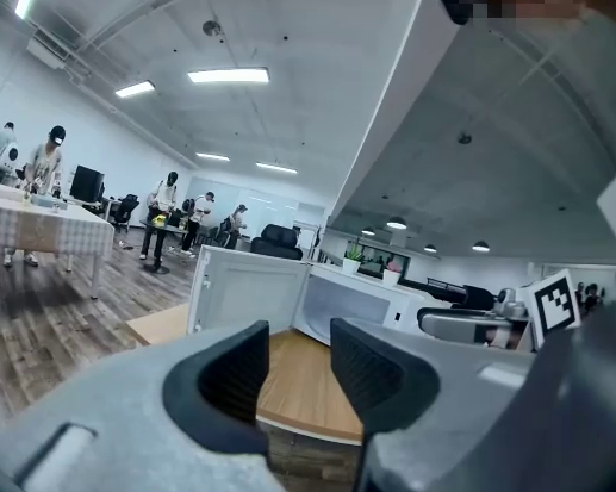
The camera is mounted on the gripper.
**How much extra distance from the camera does point column 234, row 92 have compared with the door at column 243, row 290? Don't use digits.**
Two hundred five centimetres

**Between point column 373, row 338 and point column 252, row 89, which is at greater depth?**
Point column 252, row 89

**Say the depth of point column 364, row 172. Don't use digits.**
Two hundred fourteen centimetres

**From this vantage point, how far off is point column 437, row 153? Don't use digits.**
Two hundred forty centimetres

**Could you estimate how far point column 150, row 206 is from the camera? Don't use digits.**
Two hundred thirty-seven centimetres

**How far is point column 151, row 207 from me, looking through this camera? Don't use digits.**
Two hundred thirty-eight centimetres

